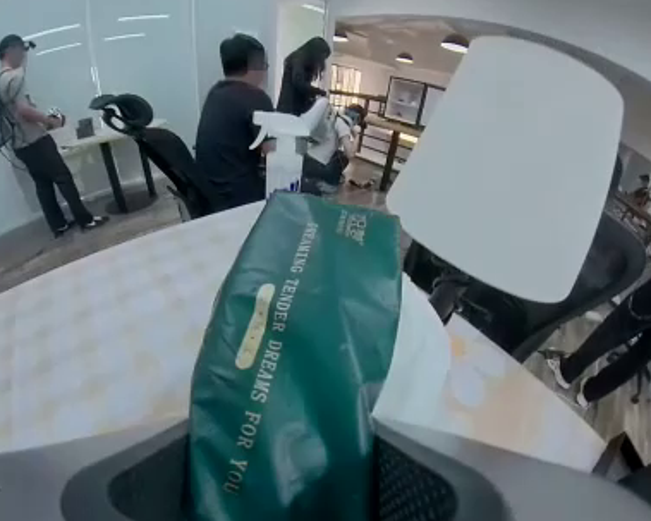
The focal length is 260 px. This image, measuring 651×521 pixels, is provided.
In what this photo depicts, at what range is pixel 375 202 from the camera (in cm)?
282.0

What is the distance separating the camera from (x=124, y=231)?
1869 millimetres

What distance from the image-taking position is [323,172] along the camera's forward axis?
267.9cm

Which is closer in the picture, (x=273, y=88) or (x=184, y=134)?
(x=184, y=134)

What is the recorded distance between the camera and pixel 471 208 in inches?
7.59

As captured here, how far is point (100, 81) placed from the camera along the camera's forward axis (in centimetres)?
183.8

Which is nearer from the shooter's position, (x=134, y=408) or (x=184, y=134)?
(x=134, y=408)

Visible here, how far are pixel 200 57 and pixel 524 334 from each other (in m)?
3.672

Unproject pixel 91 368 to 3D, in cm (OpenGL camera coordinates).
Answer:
(-30.7, -13.7, -24.3)

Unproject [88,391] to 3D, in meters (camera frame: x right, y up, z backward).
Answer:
(-0.294, -0.158, -0.219)

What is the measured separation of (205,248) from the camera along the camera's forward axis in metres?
0.492

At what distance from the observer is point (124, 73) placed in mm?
1970

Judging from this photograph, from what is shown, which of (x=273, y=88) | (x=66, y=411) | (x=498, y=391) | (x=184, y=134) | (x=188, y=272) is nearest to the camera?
(x=66, y=411)

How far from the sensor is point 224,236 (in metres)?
0.536

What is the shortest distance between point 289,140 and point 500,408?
0.514 meters

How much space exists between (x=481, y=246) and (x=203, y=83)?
11.742ft

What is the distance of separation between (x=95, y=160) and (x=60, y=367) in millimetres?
3166

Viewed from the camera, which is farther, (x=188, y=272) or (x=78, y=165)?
(x=78, y=165)

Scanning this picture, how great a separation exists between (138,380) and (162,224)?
2181 mm

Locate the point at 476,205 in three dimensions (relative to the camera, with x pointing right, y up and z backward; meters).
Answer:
(0.116, 0.044, -0.191)

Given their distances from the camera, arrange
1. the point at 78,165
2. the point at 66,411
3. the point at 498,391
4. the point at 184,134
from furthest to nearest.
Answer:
the point at 184,134, the point at 78,165, the point at 498,391, the point at 66,411

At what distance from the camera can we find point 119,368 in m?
0.256

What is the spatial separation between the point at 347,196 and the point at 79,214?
2.628m
